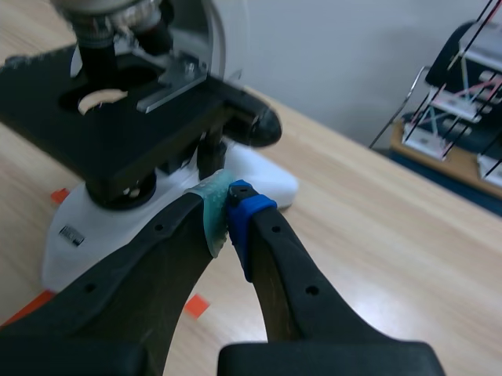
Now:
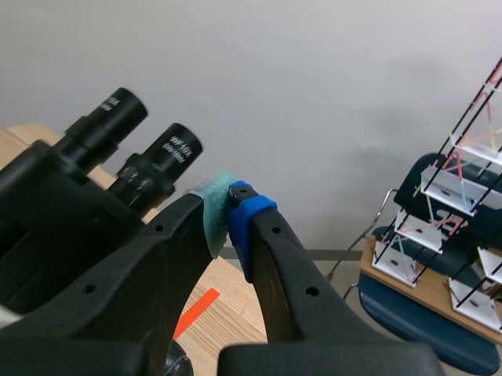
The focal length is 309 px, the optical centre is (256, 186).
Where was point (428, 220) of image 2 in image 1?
[462, 92]
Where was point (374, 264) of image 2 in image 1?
[404, 141]
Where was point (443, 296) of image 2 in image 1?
[471, 169]
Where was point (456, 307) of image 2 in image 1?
[483, 177]
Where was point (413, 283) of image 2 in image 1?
[443, 157]
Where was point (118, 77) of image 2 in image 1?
out of view
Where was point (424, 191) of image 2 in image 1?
[464, 53]
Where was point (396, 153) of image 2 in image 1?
[429, 30]
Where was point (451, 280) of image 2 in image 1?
[480, 155]
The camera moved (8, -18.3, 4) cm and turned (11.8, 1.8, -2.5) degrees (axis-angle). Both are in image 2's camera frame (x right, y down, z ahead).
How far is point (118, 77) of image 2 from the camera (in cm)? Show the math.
Match in image 1: out of view, so can't triangulate
Estimated depth ≈ 96.5 cm
